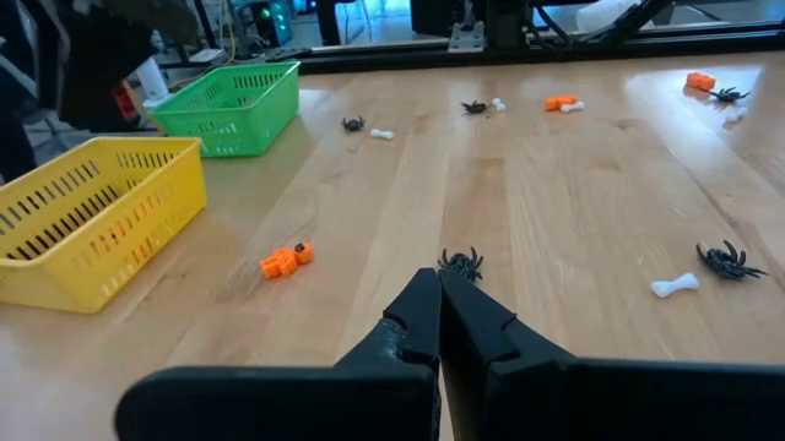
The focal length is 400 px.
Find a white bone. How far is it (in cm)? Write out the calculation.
Pixel: (664, 287)
Endpoints: (653, 291), (697, 280)
Size in the image = sqrt((697 - 653)^2 + (291 - 280)^2) = 45 px
Actual size: about 2.5 cm
Depth = focal length * actual size / size in the image = 400 * 2.5 / 45 = 22.2 cm
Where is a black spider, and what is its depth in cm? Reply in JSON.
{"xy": [726, 263], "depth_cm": 22.1}
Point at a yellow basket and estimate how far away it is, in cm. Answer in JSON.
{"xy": [71, 268], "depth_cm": 22.4}
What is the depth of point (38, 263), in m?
0.208
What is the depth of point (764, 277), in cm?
21.6
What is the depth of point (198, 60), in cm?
348.1
